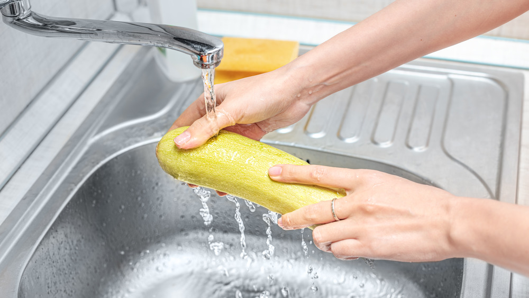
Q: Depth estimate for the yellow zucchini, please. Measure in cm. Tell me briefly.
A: Somewhere near 64.4 cm.
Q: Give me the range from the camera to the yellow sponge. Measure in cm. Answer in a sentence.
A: Its depth is about 84.5 cm.
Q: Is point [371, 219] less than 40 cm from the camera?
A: nope
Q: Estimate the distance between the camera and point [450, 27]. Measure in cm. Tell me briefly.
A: Approximately 66.6 cm.
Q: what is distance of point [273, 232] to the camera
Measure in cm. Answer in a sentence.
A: Point [273, 232] sits about 81.1 cm away.
